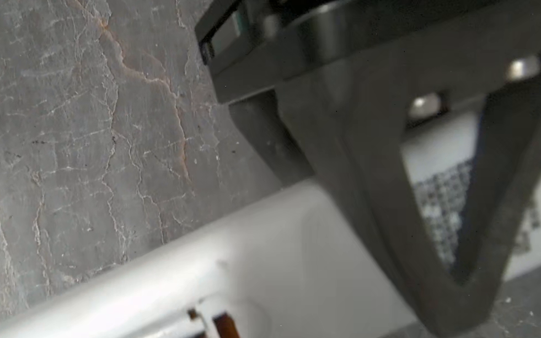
- the remote control at (x=244, y=268) vs pixel (x=139, y=238), which is further away
- Pixel (x=139, y=238)
- Depth-wise, pixel (x=187, y=282) or pixel (x=70, y=239): which comes first?
- Pixel (x=187, y=282)
- What is the true 3D distance from pixel (x=150, y=139) to the remote control at (x=244, y=268) in inches?
- 8.5 in
